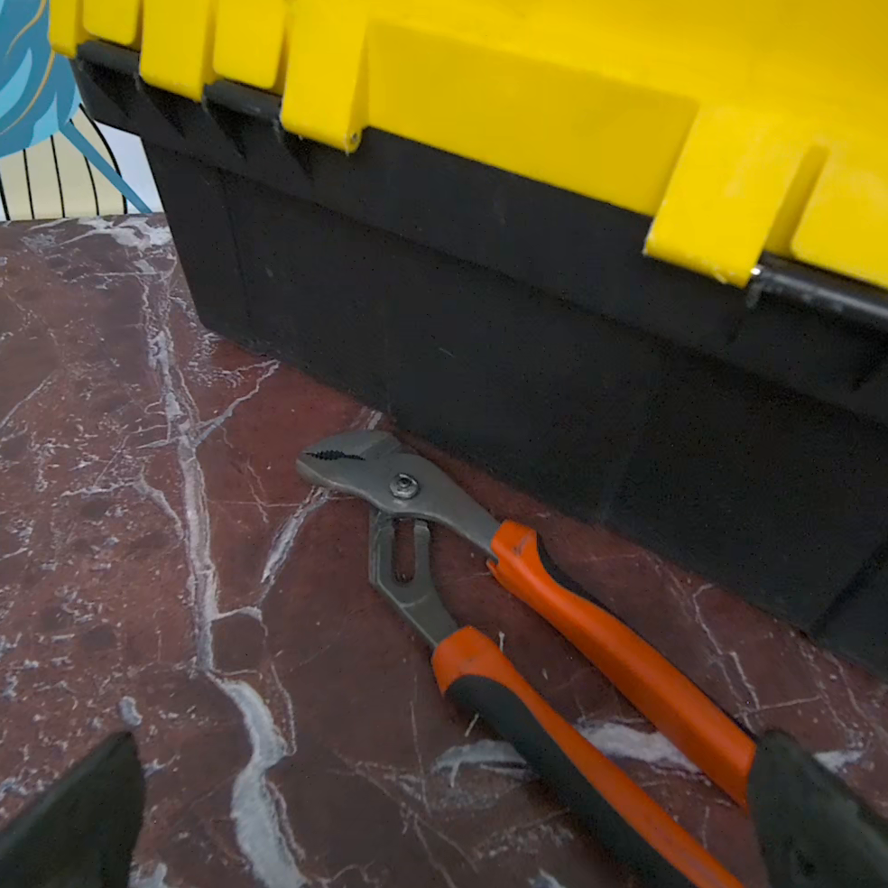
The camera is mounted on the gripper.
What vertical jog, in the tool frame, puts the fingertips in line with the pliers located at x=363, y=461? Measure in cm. down: 3.6 centimeters
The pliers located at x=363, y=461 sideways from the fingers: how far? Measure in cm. left: 3.3 centimeters
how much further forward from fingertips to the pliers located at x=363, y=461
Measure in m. 0.146 meters
